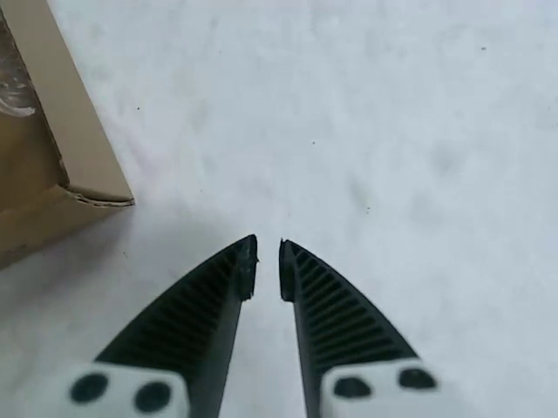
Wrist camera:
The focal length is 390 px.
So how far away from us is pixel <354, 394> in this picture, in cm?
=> 7.5 centimetres
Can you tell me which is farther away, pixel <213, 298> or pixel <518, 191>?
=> pixel <518, 191>
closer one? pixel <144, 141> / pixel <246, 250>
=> pixel <246, 250>
